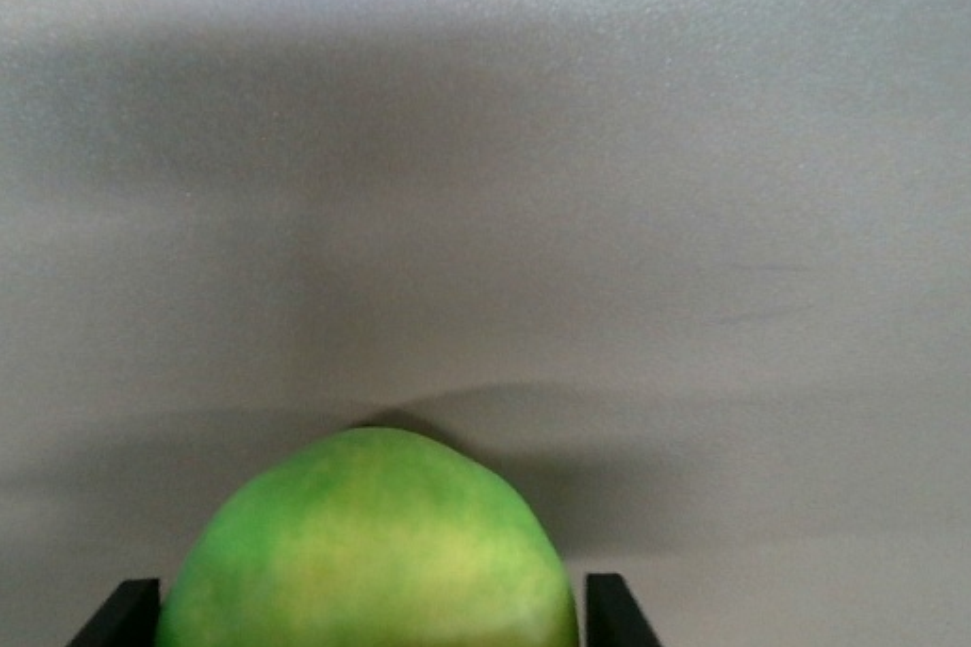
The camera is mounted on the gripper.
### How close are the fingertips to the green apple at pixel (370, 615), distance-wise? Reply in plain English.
Straight-line range from the fingertips to the green apple at pixel (370, 615): 5.2cm.

